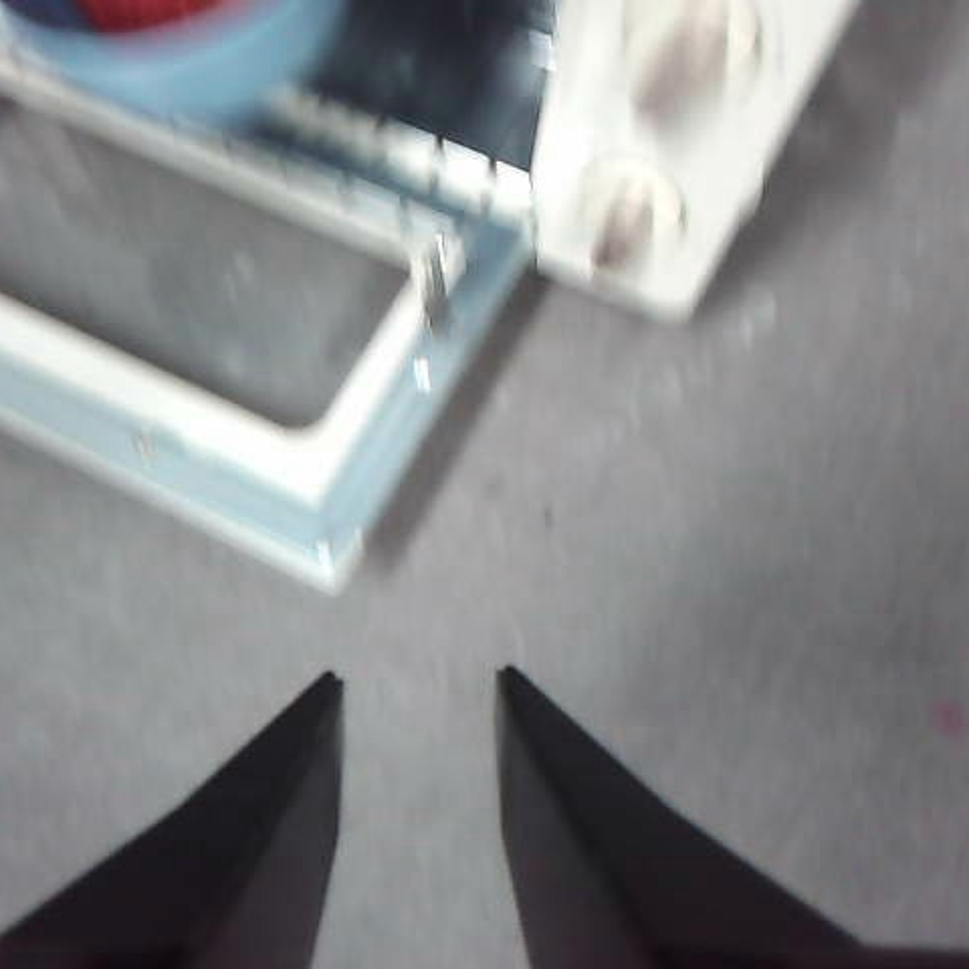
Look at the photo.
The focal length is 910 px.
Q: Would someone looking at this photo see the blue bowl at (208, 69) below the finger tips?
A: no
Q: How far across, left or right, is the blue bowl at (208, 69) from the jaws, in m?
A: left 0.063
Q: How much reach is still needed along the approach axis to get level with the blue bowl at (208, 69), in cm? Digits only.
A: 20.1
